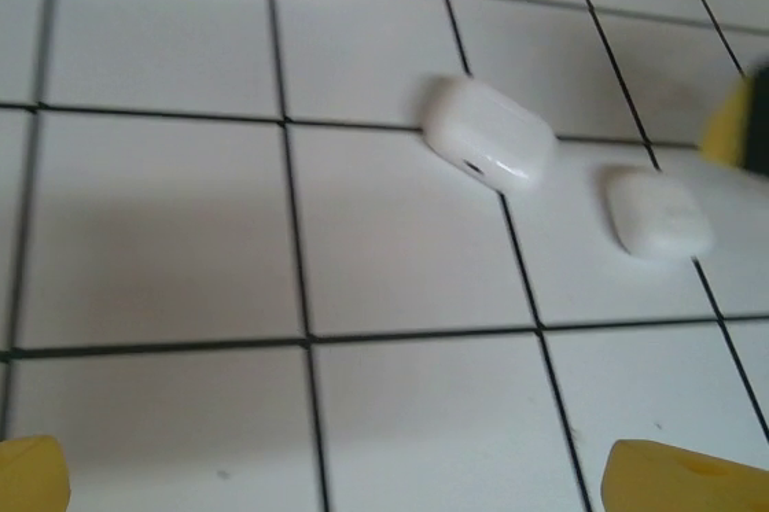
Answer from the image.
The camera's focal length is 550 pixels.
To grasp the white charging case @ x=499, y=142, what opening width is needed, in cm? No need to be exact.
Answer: 4 cm.
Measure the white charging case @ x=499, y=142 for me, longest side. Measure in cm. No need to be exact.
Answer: 6 cm.
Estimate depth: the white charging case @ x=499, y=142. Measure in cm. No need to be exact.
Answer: 24 cm.
